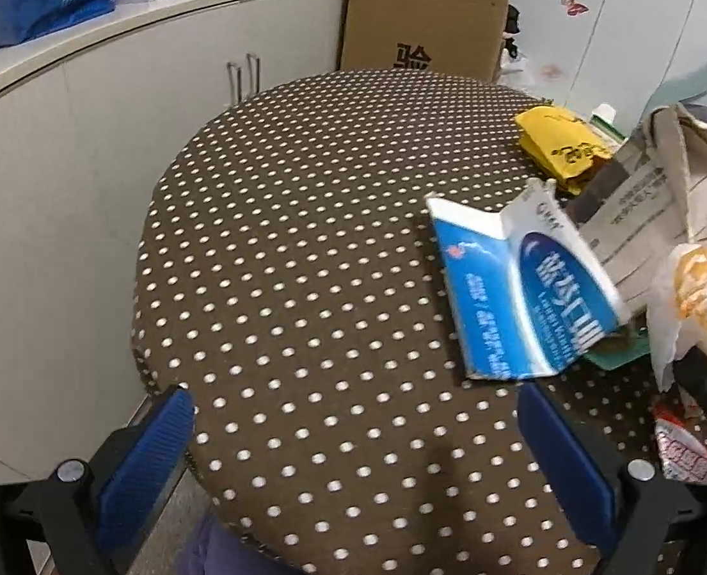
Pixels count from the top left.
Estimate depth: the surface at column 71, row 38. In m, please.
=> 0.299 m.
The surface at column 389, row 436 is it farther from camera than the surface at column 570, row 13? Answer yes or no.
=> No.
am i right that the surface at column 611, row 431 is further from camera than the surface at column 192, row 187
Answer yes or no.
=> No.
